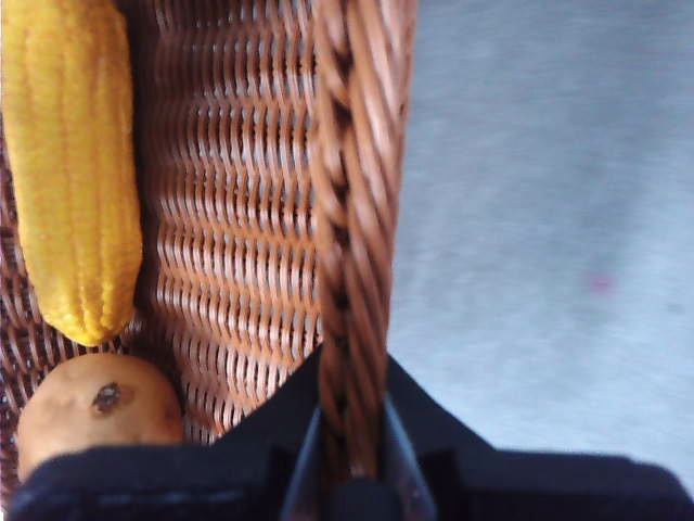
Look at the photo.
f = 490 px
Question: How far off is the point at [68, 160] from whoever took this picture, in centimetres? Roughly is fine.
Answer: 18 cm

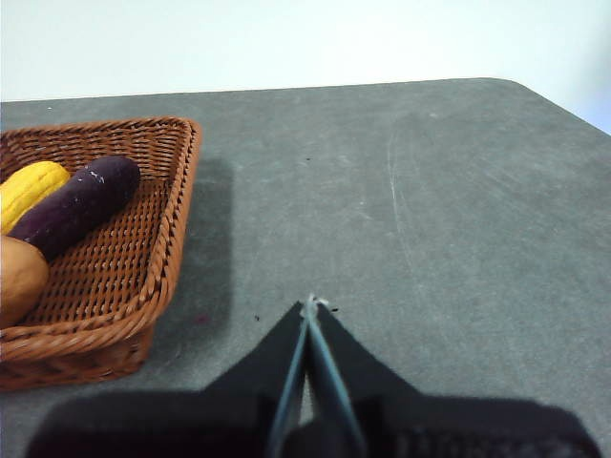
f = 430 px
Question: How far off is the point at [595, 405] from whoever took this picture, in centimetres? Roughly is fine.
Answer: 23 cm

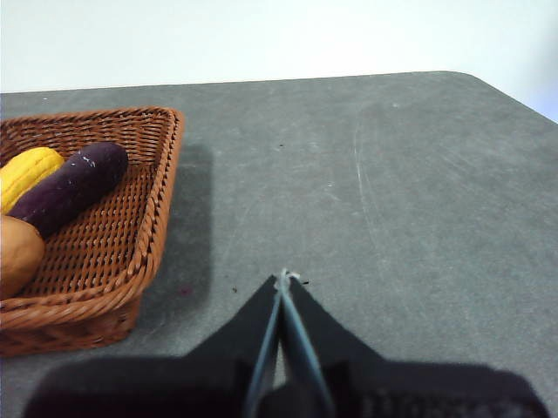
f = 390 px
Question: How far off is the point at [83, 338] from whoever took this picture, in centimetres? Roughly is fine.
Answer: 23 cm

